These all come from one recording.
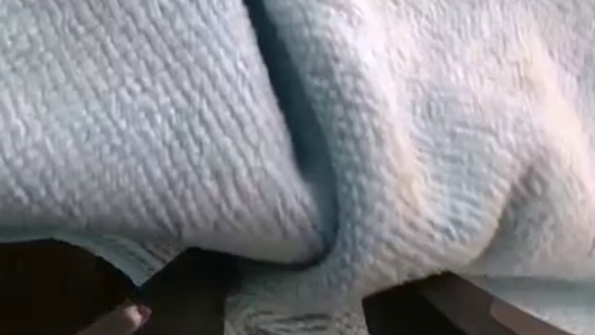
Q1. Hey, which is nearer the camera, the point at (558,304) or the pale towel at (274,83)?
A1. pale towel at (274,83)

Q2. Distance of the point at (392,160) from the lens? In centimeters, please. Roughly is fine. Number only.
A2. 8

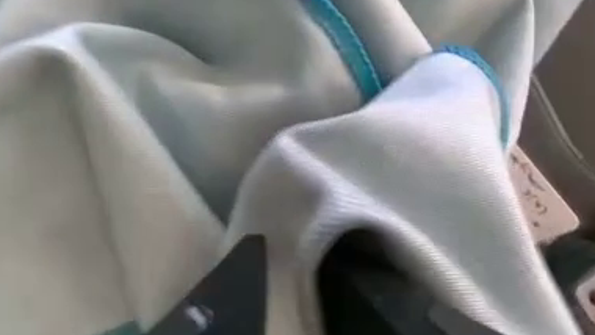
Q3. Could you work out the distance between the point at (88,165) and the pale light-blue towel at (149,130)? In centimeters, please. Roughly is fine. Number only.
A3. 2

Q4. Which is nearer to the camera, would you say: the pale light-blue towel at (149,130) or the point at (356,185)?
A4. point at (356,185)

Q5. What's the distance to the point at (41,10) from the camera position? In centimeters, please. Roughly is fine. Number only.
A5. 12

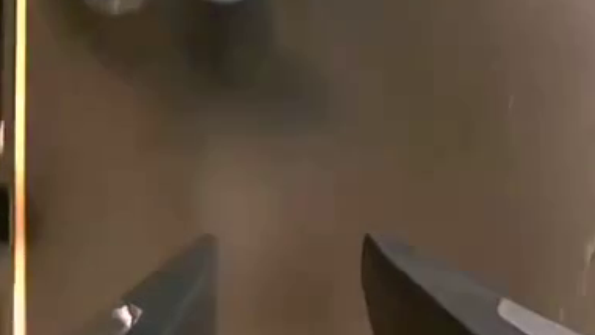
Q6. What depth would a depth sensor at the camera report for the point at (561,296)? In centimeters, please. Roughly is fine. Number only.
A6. 32

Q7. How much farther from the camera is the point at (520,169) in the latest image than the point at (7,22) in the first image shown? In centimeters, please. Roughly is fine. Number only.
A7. 27

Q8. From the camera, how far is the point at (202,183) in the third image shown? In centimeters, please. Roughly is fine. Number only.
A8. 32

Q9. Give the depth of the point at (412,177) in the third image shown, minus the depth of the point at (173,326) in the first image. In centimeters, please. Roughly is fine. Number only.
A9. 27

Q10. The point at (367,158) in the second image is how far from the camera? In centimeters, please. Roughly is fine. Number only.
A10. 10

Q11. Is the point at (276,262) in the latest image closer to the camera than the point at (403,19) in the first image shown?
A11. No

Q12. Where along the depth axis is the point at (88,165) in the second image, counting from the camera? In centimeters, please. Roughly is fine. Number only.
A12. 13

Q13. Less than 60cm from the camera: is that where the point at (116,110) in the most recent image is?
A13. Yes

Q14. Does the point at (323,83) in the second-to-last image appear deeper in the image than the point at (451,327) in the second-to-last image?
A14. Yes

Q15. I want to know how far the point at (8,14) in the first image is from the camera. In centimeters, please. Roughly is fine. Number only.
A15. 7

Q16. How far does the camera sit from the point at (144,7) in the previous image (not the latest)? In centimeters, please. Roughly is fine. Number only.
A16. 13

